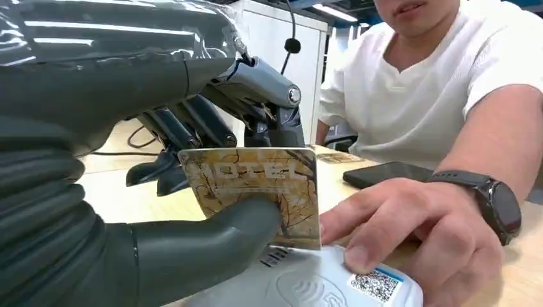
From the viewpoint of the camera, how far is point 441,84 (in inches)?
21.06

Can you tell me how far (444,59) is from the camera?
52.3 centimetres

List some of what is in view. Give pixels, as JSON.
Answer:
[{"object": "sensor", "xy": [307, 285]}]

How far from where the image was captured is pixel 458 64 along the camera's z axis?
0.51m

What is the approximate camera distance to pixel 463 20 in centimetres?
50.4

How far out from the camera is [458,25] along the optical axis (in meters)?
0.51
